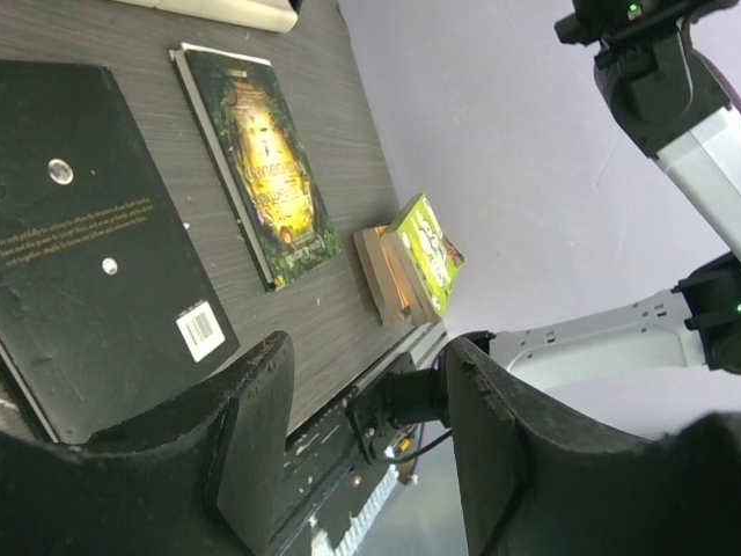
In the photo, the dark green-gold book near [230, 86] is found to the left of the gripper.
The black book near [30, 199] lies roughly 21.8 cm from the fingertips.
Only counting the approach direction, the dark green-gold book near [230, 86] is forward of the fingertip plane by 34.8 cm.
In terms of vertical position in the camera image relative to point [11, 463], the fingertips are further up.
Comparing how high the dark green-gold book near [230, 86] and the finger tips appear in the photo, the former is higher.
